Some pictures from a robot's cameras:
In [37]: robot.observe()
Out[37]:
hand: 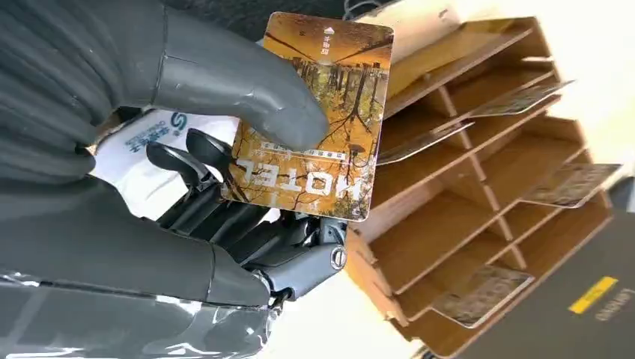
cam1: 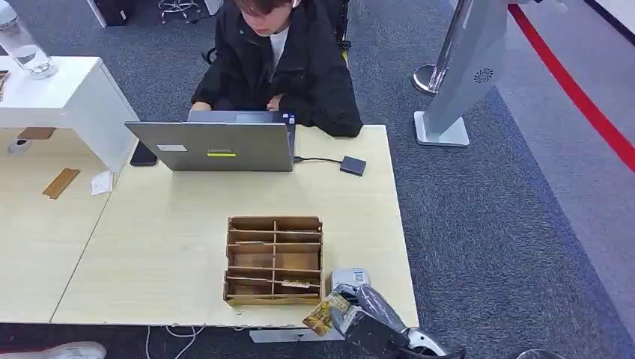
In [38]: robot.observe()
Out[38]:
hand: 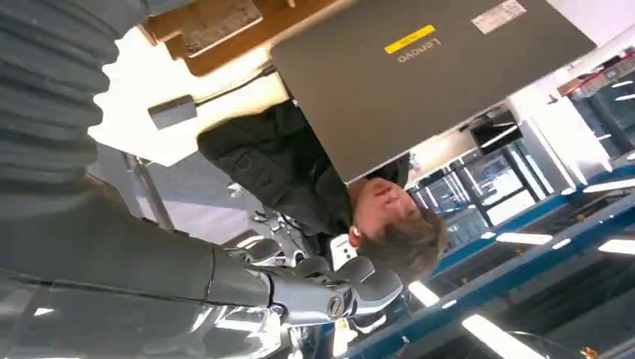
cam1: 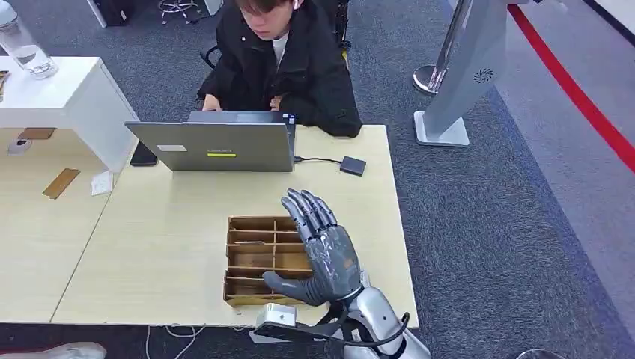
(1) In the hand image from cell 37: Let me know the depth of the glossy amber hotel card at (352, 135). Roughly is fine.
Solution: From the lens, the glossy amber hotel card at (352, 135) is about 0.12 m away.
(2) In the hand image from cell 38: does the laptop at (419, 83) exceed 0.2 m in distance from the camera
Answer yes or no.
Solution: yes
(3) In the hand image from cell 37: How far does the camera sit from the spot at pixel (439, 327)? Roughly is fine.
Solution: From the lens, the spot at pixel (439, 327) is about 0.24 m away.
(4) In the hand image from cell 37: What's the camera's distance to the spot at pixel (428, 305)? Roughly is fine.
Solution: The spot at pixel (428, 305) is at a depth of 0.22 m.
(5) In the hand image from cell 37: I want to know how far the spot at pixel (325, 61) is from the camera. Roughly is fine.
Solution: The estimated depth of the spot at pixel (325, 61) from the camera is 0.13 m.
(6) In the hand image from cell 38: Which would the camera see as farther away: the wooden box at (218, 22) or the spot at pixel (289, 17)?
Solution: Seen from the camera, of the wooden box at (218, 22) and the spot at pixel (289, 17) the further one is the spot at pixel (289, 17).
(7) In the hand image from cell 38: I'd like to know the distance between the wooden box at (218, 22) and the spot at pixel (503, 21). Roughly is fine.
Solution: The wooden box at (218, 22) and the spot at pixel (503, 21) are 0.42 m apart.
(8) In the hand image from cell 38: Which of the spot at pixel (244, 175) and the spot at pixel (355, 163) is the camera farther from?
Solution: Of the spot at pixel (244, 175) and the spot at pixel (355, 163), the more remote from the camera is the spot at pixel (244, 175).
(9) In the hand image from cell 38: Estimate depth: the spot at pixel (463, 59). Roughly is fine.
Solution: Measured from the camera, the spot at pixel (463, 59) is 0.44 m away.
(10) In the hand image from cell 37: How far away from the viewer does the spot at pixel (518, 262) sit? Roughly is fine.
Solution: The camera depth at the spot at pixel (518, 262) is 0.25 m.
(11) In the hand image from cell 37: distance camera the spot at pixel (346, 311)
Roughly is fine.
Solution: Along the camera's viewing axis, the spot at pixel (346, 311) is 0.39 m out.
